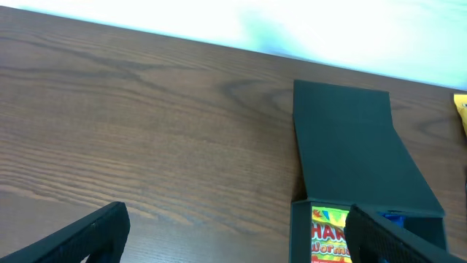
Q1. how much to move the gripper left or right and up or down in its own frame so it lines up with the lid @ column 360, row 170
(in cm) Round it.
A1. 20 centimetres right and 15 centimetres down

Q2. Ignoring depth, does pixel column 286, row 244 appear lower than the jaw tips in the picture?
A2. yes

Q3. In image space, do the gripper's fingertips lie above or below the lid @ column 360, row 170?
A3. below

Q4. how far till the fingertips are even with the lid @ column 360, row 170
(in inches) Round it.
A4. ~9 inches

